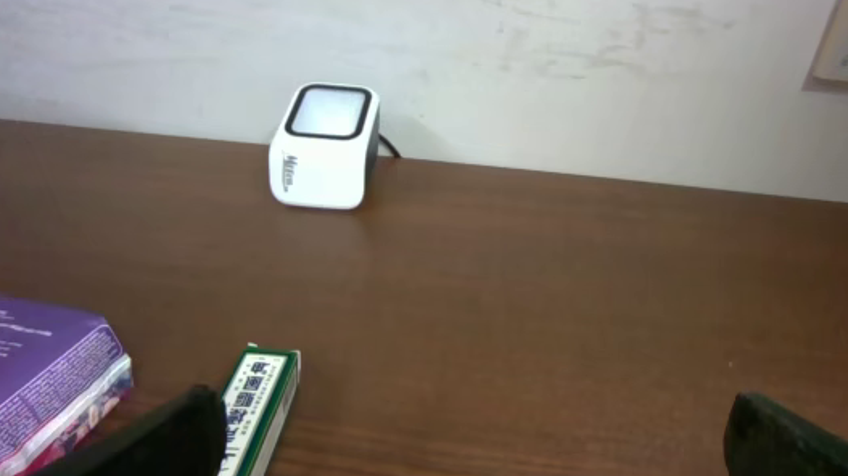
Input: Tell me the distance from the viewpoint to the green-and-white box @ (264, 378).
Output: roughly 278 millimeters
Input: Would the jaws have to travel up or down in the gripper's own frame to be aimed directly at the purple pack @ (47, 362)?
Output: down
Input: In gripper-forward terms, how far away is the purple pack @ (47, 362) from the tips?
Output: roughly 122 millimeters
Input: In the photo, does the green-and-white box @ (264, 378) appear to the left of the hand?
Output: yes
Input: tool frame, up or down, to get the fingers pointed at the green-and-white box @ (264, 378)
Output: down
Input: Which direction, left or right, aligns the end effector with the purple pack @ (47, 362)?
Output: left
